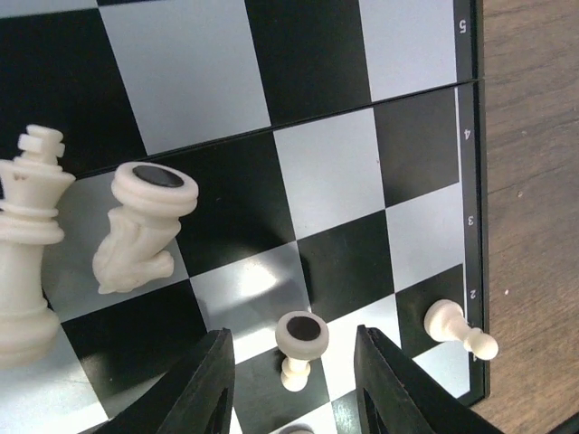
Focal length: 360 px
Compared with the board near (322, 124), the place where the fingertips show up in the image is lower.
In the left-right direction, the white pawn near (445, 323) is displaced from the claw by 2 inches right.
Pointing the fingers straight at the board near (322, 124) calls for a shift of 0 inches right and 2 inches up.
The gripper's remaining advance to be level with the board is 1 inch.
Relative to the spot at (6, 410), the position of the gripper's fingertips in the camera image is higher.
